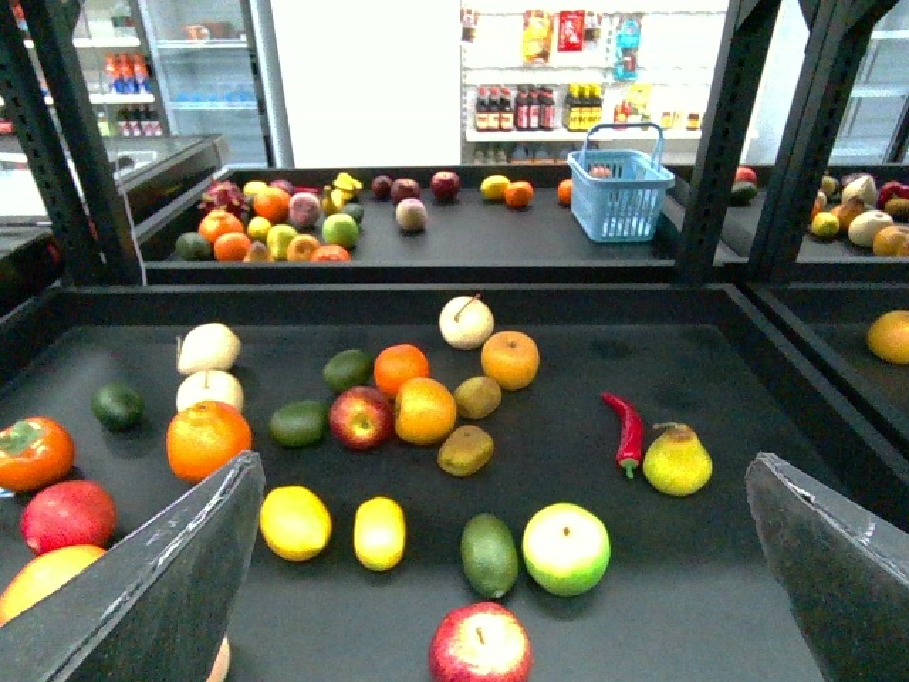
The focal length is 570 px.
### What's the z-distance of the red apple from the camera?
44cm

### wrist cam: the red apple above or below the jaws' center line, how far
down: 36cm

